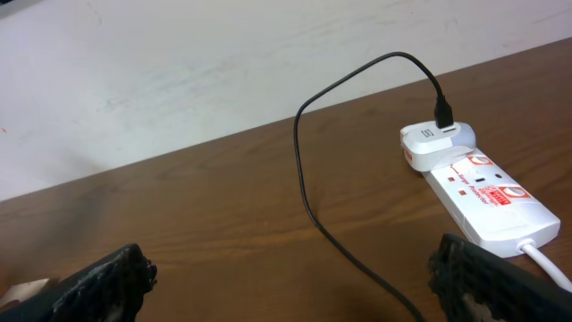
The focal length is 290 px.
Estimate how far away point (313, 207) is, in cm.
36.0
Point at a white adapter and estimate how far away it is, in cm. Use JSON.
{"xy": [435, 147], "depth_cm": 30.1}
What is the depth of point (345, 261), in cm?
28.1
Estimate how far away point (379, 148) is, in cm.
41.7
